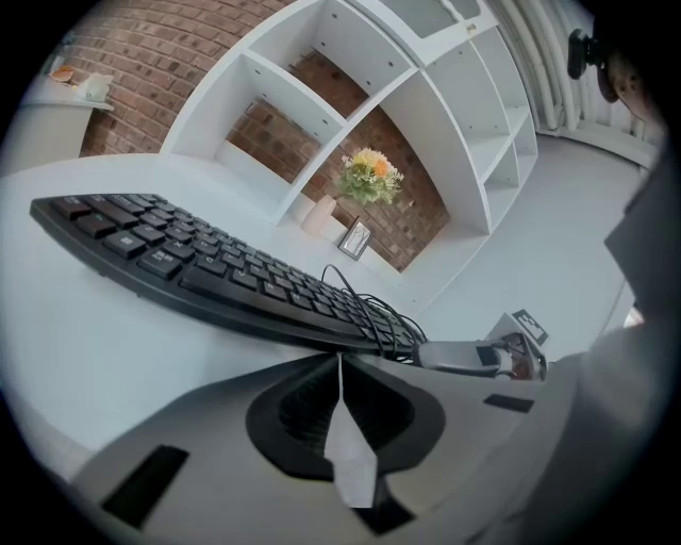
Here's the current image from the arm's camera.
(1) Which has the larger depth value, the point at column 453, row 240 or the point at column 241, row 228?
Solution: point at column 453, row 240
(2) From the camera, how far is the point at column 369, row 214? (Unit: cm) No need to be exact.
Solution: 69
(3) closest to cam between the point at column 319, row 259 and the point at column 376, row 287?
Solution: point at column 319, row 259
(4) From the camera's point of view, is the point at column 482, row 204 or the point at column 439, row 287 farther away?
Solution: point at column 439, row 287
